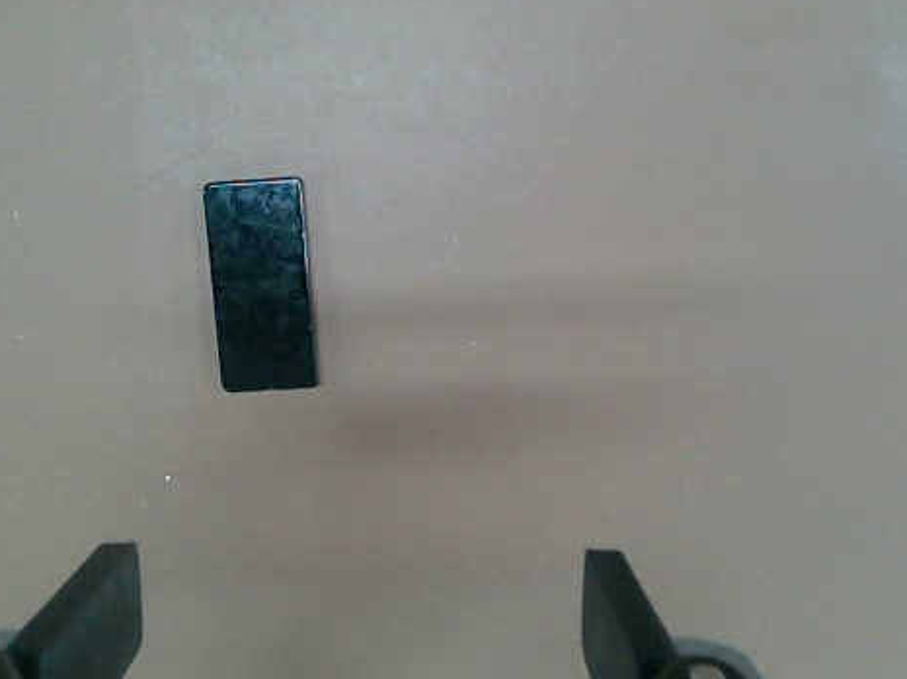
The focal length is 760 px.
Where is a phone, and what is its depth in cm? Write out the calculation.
Pixel: (254, 219)
Opposite edges: (251, 180), (271, 388)
Apparent span = sqrt((271 - 251)**2 + (388 - 180)**2) = 209 px
Real span ~ 15.6 cm
Depth = focal length * real span / apparent span = 760 * 15.6 / 209 = 56.7 cm
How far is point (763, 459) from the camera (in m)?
0.597
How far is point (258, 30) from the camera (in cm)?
54.2
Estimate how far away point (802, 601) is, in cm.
61.5
